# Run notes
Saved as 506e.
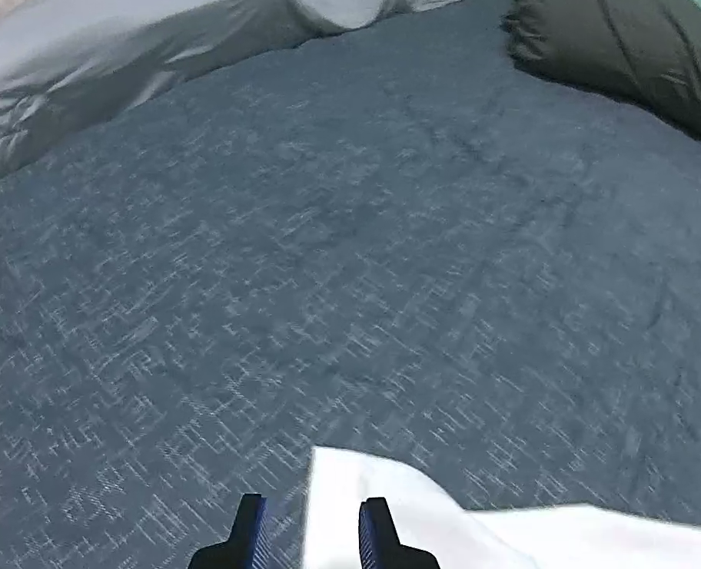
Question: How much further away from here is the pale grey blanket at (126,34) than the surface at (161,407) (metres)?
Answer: 0.180

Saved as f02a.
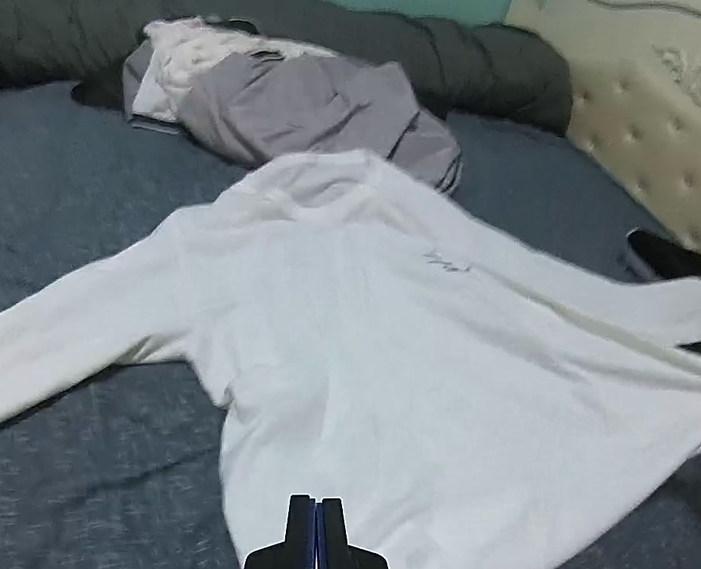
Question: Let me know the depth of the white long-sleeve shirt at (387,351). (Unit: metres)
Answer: 0.451

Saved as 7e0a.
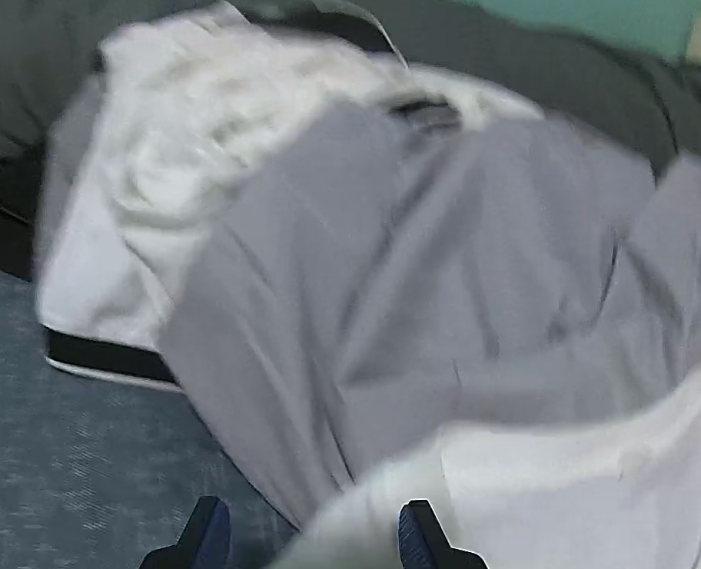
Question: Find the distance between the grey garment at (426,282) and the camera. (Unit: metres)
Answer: 0.185

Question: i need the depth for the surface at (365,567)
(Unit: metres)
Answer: 0.130

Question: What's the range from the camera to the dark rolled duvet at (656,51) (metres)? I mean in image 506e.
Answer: 0.531

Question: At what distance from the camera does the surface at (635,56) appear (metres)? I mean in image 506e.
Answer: 0.548

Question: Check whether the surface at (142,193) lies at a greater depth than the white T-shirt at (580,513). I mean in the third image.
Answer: yes

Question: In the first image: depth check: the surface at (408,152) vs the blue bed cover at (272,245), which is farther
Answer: surface at (408,152)

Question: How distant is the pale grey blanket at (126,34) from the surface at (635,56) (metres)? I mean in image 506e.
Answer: 0.663

